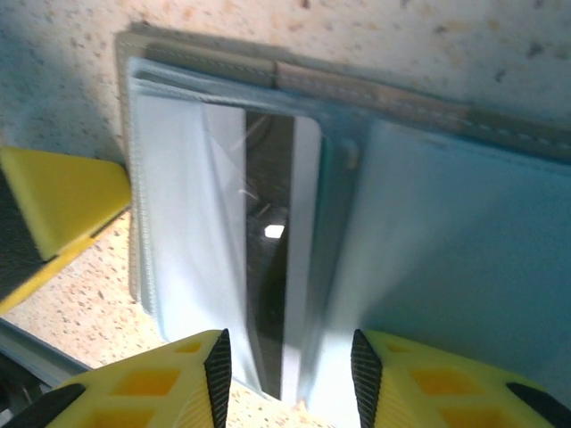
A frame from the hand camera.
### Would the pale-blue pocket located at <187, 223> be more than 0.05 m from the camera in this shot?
Yes

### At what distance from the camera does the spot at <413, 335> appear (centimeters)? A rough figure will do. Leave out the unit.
9

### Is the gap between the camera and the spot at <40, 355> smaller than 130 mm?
No

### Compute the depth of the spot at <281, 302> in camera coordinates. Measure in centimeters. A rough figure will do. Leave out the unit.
10

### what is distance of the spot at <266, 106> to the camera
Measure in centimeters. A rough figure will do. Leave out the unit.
8

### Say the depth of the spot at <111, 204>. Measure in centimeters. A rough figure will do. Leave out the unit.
12

